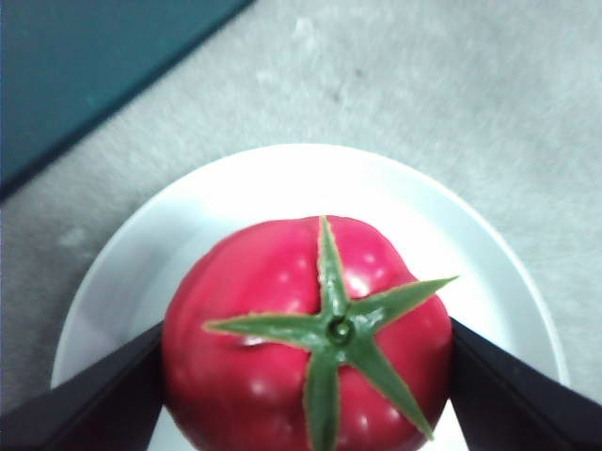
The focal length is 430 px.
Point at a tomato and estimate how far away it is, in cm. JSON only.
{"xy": [243, 389], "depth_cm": 9.8}
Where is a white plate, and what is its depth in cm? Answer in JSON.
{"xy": [292, 180], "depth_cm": 19.9}
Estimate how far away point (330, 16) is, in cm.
26.2
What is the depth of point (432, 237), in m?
0.199
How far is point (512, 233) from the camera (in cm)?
21.5
